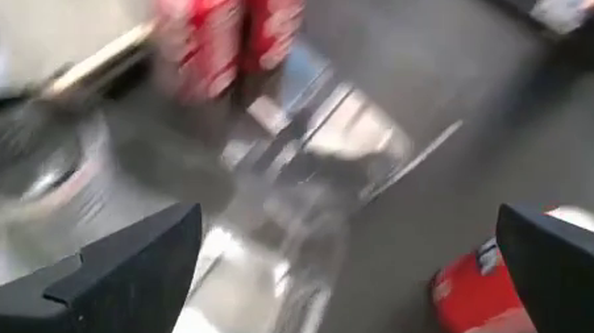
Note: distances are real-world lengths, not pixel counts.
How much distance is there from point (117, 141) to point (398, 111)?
267mm

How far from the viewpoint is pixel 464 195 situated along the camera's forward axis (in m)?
0.397

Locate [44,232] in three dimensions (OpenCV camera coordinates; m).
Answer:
(-0.104, 0.027, 0.180)

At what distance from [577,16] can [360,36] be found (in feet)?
0.944

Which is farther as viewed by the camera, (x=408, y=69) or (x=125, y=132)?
(x=408, y=69)

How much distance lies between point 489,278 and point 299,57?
284 millimetres

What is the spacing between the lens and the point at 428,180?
0.397 meters

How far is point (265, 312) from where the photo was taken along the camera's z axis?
0.316 metres

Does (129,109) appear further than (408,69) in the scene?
No

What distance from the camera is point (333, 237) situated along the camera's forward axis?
1.162ft

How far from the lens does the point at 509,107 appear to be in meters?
0.465

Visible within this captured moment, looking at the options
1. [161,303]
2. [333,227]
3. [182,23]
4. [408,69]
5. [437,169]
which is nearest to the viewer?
[161,303]

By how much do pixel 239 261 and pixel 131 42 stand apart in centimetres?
22.6

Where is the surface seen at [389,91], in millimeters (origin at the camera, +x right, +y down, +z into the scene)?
(98, -79, 445)

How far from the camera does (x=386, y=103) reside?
436 millimetres

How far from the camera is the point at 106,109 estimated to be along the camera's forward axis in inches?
14.84

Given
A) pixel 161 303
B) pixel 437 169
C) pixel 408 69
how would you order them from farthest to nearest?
pixel 408 69 > pixel 437 169 > pixel 161 303

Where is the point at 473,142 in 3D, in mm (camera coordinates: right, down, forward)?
(181, -24, 430)

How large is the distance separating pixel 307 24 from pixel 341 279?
284 millimetres

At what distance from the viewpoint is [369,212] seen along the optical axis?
0.372 m

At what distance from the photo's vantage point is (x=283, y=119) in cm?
40.4

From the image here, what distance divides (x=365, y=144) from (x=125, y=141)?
214 mm
